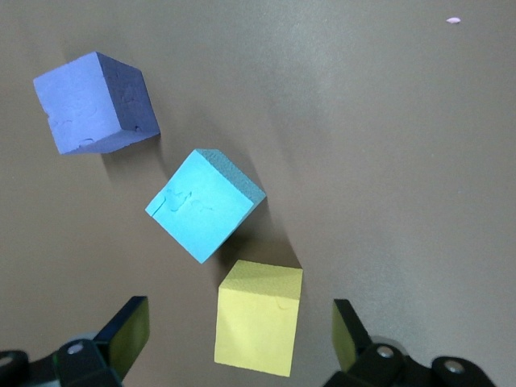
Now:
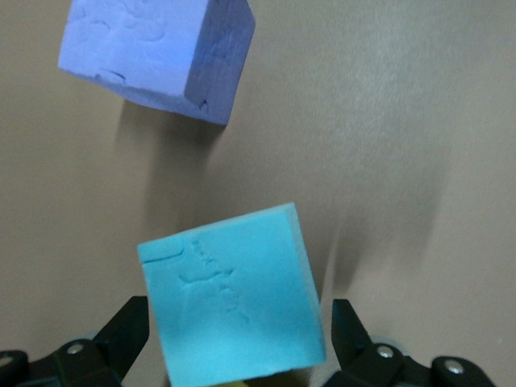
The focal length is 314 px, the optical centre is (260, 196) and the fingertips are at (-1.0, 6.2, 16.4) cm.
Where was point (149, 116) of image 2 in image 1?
[119, 155]
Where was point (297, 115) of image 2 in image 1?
[193, 103]
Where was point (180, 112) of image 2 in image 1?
[132, 142]
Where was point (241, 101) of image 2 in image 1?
[159, 115]
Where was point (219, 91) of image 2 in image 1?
[142, 117]
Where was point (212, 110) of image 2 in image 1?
[144, 128]
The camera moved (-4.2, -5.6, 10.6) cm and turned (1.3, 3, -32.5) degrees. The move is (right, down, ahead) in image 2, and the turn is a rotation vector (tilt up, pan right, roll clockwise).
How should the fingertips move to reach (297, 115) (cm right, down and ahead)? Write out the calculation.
In image 1: (193, 103)
Lens distortion: small
Without the rotation = (193, 103) rotated by (-1.3, -3, 32.5) degrees = (236, 84)
Parallax in x = 236 − 297 = -61 px
Pixels from centre = 236 − 260 = -24 px
Depth = (focal length × move right − pixels from centre × move ahead) / parallax = (314 × (-4.2) − (-24) × 10.6) / (-61) = (-1318.8 − (-254.4)) / (-61) = -1064.4 / (-61) = 17.4 cm
Right of the camera = (x − centre x) × depth / focal length = (297 − 260) × 17.4 / 314 = 2.1 cm
Down from the camera = (y − centre y) × depth / focal length = (115 − 196) × 17.4 / 314 = -4.5 cm
From the fingertips = (right, down, depth) − fingertips = (2.1, -4.5, 17.4) − (-1.0, 6.2, 16.4) = (3.1, -10.7, 1.0) cm
Would closing now pinch that exact spot? no
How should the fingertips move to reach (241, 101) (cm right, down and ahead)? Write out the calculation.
In image 1: (159, 115)
Lens distortion: small
Without the rotation = (159, 115) rotated by (-1.3, -3, 32.5) degrees = (200, 75)
Parallax in x = 200 − 241 = -41 px
Pixels from centre = 200 − 260 = -60 px
Depth = (focal length × move right − pixels from centre × move ahead) / parallax = (314 × (-4.2) − (-60) × 10.6) / (-41) = (-1318.8 − (-636)) / (-41) = -682.8 / (-41) = 16.7 cm
Right of the camera = (x − centre x) × depth / focal length = (241 − 260) × 16.7 / 314 = -1.0 cm
Down from the camera = (y − centre y) × depth / focal length = (101 − 196) × 16.7 / 314 = -5.1 cm
From the fingertips = (right, down, depth) − fingertips = (-1.0, -5.1, 16.7) − (-1.0, 6.2, 16.4) = (0.0, -11.3, 0.3) cm
Would closing now pinch that exact spot? no
